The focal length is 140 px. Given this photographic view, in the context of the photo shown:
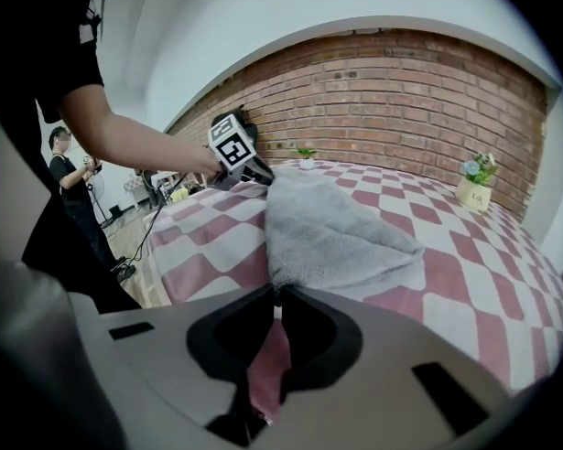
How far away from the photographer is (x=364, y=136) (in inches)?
20.81

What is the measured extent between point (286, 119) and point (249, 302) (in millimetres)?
926

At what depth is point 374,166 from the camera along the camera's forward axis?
1.872ft

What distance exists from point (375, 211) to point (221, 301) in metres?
0.280

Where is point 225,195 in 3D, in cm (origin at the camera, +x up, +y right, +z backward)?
(8.5, -16.1, -37.5)

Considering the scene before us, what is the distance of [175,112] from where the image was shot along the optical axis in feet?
3.845

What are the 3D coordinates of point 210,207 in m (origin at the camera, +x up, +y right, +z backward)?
(0.043, -0.176, -0.317)

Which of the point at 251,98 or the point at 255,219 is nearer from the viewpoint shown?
the point at 255,219

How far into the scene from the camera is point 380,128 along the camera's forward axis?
467 mm

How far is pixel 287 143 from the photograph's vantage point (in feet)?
2.577

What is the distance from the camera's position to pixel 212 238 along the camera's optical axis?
0.696 feet

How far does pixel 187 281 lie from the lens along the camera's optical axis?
14.4 centimetres

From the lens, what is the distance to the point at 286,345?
0.090 m

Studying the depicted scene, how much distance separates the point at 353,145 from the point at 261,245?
0.695m

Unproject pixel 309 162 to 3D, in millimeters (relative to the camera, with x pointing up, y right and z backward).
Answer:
(254, 115, -522)

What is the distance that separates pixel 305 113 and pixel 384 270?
831 mm

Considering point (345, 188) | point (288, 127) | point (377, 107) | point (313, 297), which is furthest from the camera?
point (288, 127)

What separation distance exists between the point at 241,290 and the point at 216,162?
0.275 meters

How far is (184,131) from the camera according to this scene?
148.2cm

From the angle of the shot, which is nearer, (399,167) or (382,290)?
(382,290)

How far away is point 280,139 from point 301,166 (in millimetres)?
410

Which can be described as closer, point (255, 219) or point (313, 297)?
point (313, 297)

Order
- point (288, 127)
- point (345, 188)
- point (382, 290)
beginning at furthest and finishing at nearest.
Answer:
point (288, 127), point (345, 188), point (382, 290)
